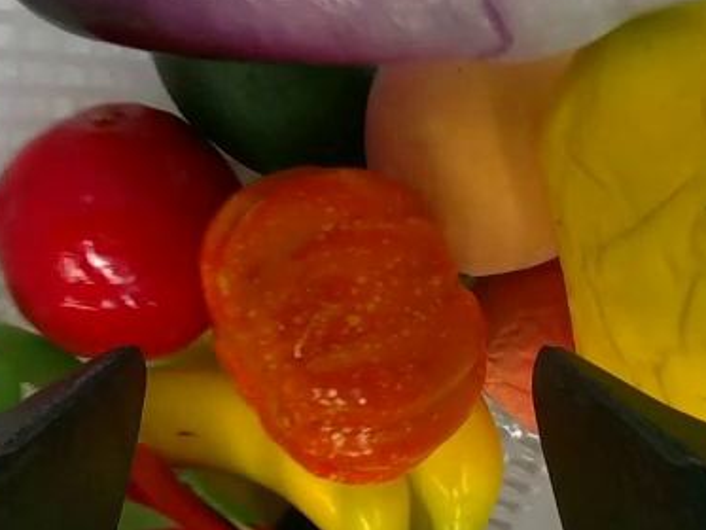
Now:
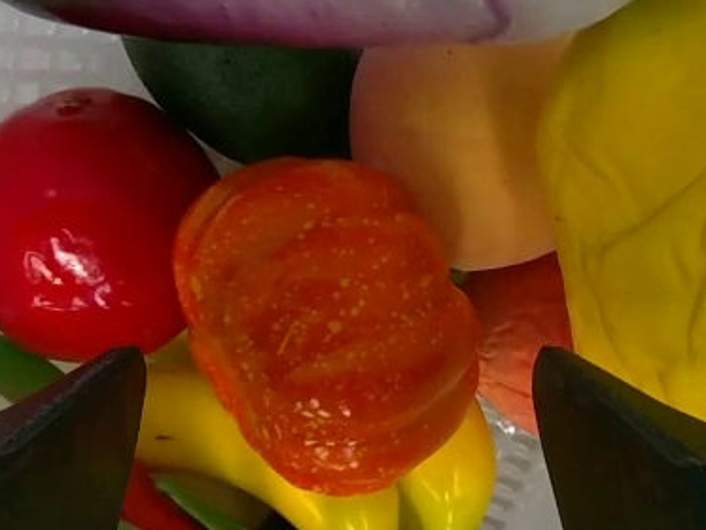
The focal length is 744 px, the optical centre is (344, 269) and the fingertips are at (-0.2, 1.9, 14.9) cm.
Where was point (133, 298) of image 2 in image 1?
[160, 298]
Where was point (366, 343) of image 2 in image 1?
[380, 335]
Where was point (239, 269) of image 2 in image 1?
[263, 267]
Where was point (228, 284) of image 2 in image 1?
[252, 281]
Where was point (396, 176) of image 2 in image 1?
[409, 185]
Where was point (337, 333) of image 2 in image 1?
[354, 326]
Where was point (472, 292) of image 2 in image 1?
[480, 294]
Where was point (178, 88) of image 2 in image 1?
[205, 104]
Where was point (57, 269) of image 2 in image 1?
[90, 270]
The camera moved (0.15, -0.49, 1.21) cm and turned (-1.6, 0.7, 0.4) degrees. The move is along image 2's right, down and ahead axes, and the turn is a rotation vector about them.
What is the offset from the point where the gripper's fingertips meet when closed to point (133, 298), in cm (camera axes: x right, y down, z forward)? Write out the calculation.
Match in image 1: (160, 298)
Lens distortion: small
With the camera's turn undone = (160, 298) rotated by (1.6, -0.7, -0.4) degrees = (151, 279)
Shift in y = 279 - 298 = -19 px
Pixels from centre = 279 - 269 = 10 px
Depth = (focal length · move down - pixels from centre · move ahead) / shift = (744 · (-0.49) - 10 · 1.21) / (-19) = (-364.56 - 12.1) / (-19) = -376.66 / (-19) = 19.8 cm
Right of the camera = (x - centre x) · depth / focal length = (133 - 344) · 19.8 / 744 = -5.6 cm
Down from the camera = (y - centre y) · depth / focal length = (298 - 269) · 19.8 / 744 = 0.8 cm
Offset = (right, down, depth) - fingertips = (-5.6, 0.8, 19.8) - (-0.2, 1.9, 14.9) = (-5.4, -1.1, 4.9) cm
Is that point where the fingertips would close? no
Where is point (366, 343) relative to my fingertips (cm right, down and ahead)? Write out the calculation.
Match in image 1: (380, 335)
Lens distortion: small
With the camera's turn undone = (380, 335) rotated by (1.6, -0.7, -0.4) degrees = (371, 314)
Shift in y = 314 - 343 = -29 px
Pixels from centre = 314 - 269 = 45 px
Depth = (focal length · move down - pixels from centre · move ahead) / shift = (744 · (-0.49) - 45 · 1.21) / (-29) = (-364.56 - 54.45) / (-29) = -419.01 / (-29) = 14.4 cm
Right of the camera = (x - centre x) · depth / focal length = (366 - 344) · 14.4 / 744 = 0.4 cm
Down from the camera = (y - centre y) · depth / focal length = (343 - 269) · 14.4 / 744 = 1.4 cm
Offset = (right, down, depth) - fingertips = (0.4, 1.4, 14.4) - (-0.2, 1.9, 14.9) = (0.6, -0.5, -0.5) cm
Is that point where the fingertips would close? yes
